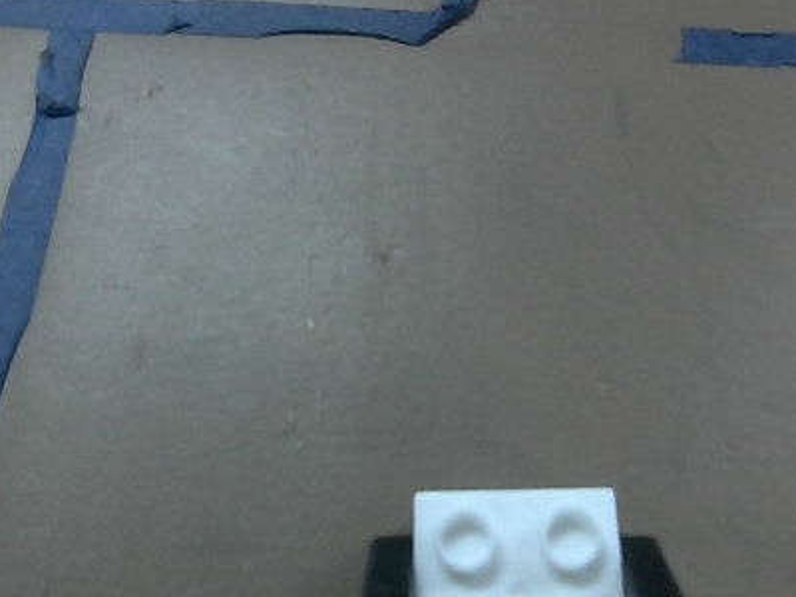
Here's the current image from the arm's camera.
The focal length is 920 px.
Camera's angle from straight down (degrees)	23
